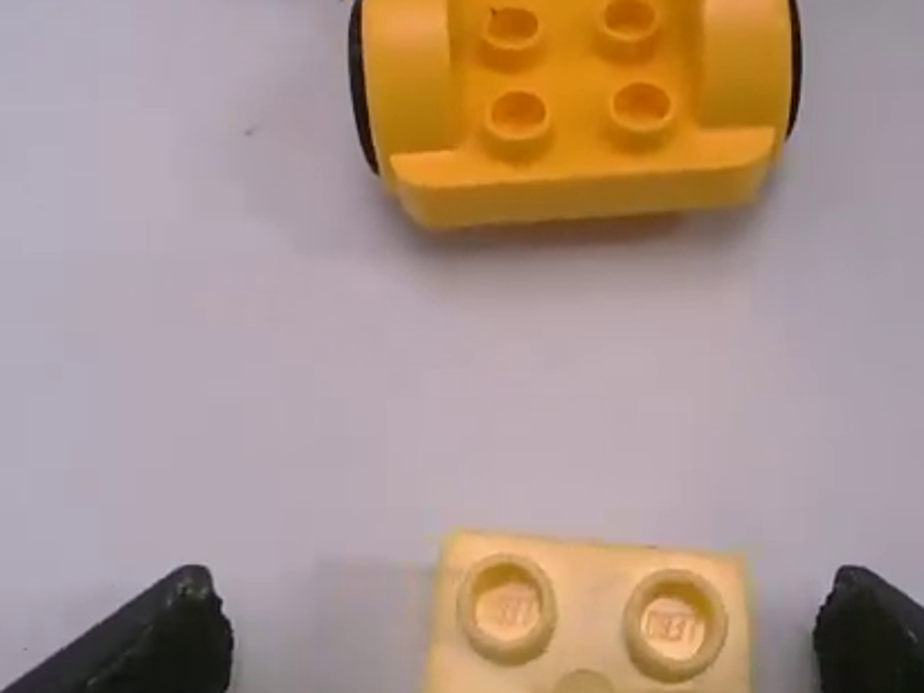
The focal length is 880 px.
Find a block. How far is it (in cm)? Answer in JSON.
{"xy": [587, 671], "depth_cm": 8.3}
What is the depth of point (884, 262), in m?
0.13
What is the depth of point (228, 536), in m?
0.11
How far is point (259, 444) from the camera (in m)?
0.12
